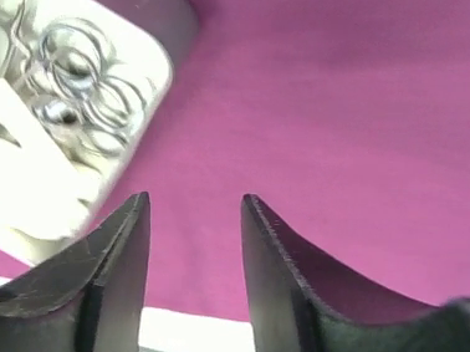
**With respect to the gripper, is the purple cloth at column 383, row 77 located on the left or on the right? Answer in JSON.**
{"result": "right"}

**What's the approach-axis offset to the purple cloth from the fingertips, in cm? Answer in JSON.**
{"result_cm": 4.1}

